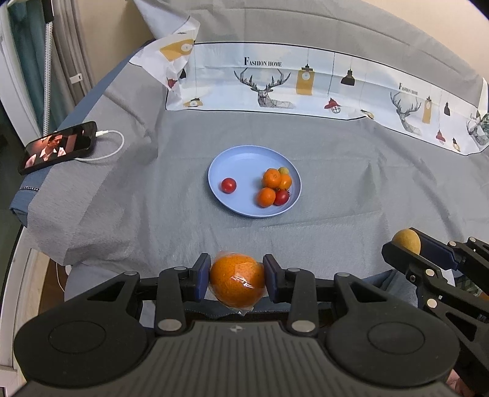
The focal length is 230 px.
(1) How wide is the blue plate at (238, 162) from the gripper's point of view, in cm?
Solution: 19.5 cm
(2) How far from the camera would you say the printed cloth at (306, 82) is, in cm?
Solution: 68.6 cm
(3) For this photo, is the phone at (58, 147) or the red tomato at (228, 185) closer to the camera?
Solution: the phone
